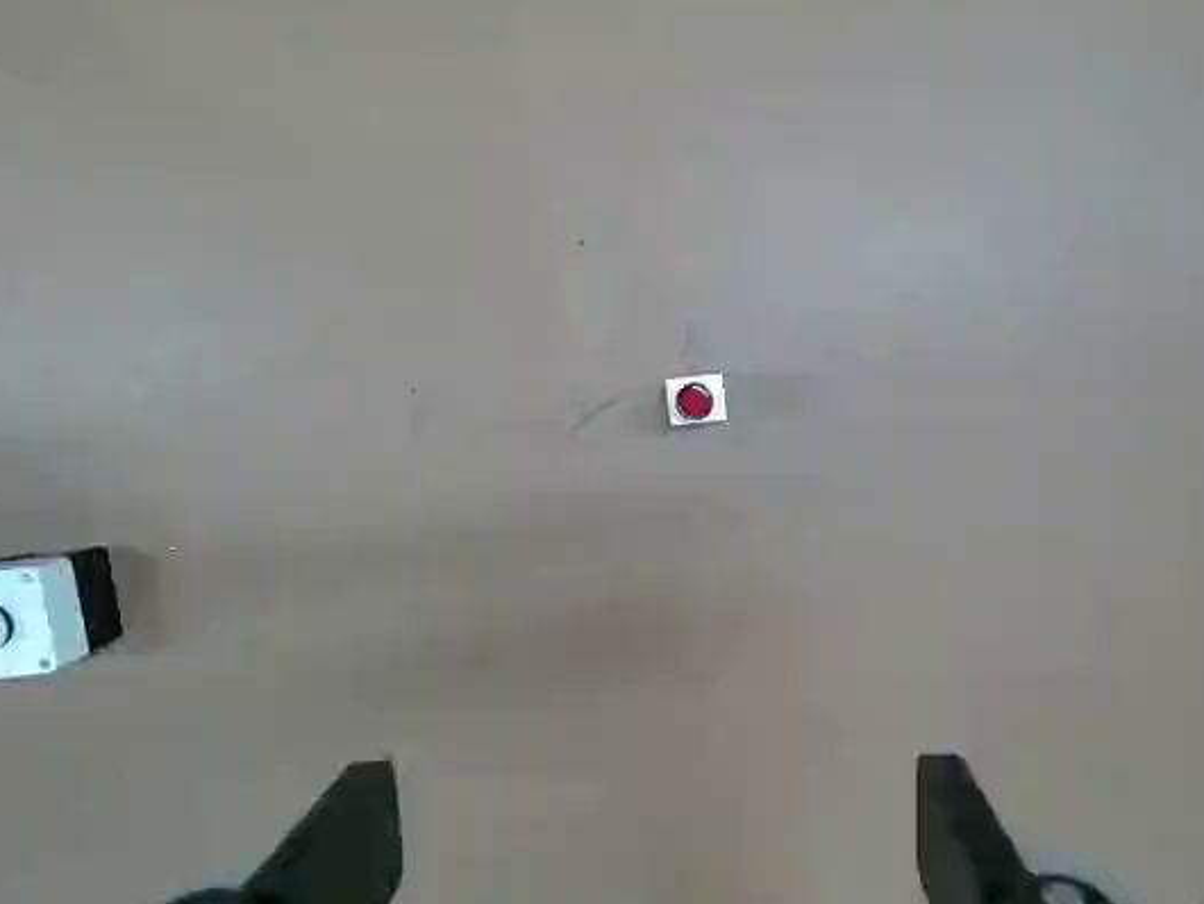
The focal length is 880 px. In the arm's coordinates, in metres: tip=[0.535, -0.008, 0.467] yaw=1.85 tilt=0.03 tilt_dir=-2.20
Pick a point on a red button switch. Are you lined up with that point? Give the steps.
Red button switch: at (694, 400)
Where the gripper would land: (718, 474)
Offset right in the picture ≈ -0.014 m
Offset up in the picture ≈ 0.054 m
Picture right, in the arm's axes = (cos(yaw), sin(yaw)) = (cos(1.85), sin(1.85)) = (-0.276, 0.961)
Picture up, in the arm's axes = (-sin(yaw), cos(yaw)) = (-0.961, -0.276)
Move = offset right × picture right + offset up × picture up = -0.014 × (-0.276, 0.961) + 0.054 × (-0.961, -0.276) = (-0.048, -0.028) m
Target = tip + move = (0.535, -0.008) + (-0.048, -0.028) = (0.487, -0.036) m
Length of the move = √((-0.048)² + (-0.028)²) = 0.056 m
Lined up (within 0.02 m)? 0.056 ≥ 0.02, so no
